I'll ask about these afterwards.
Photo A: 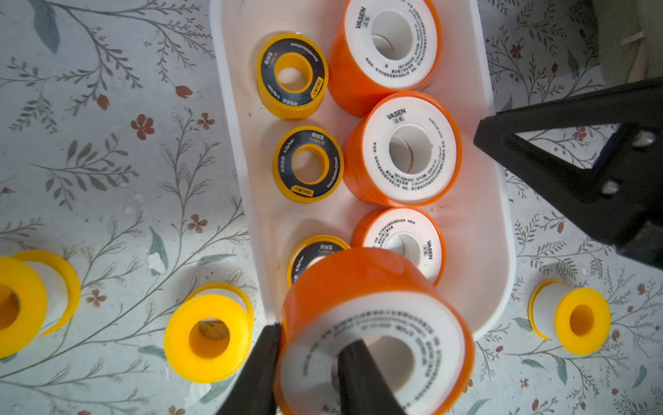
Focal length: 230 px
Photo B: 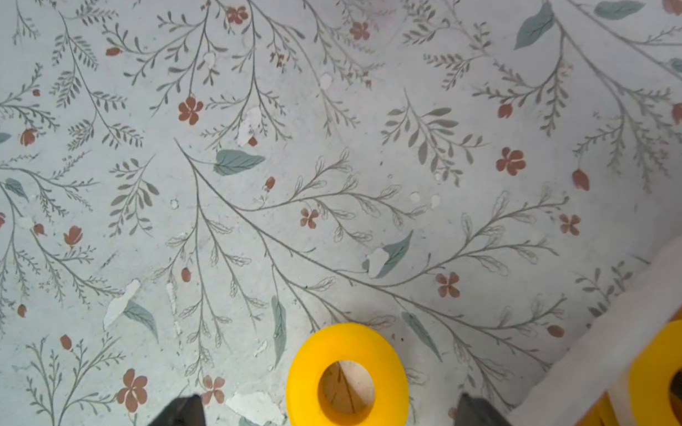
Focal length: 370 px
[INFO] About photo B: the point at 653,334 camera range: 6 inches
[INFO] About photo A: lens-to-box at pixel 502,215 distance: 6 inches
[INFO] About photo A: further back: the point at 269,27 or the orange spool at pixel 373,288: the point at 269,27
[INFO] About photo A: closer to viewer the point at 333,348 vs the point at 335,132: the point at 333,348
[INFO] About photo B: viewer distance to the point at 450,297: 8 inches
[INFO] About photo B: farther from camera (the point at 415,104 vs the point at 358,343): the point at 415,104
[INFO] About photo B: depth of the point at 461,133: 9 inches
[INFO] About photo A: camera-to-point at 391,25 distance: 6 inches
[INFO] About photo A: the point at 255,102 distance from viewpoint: 7 inches
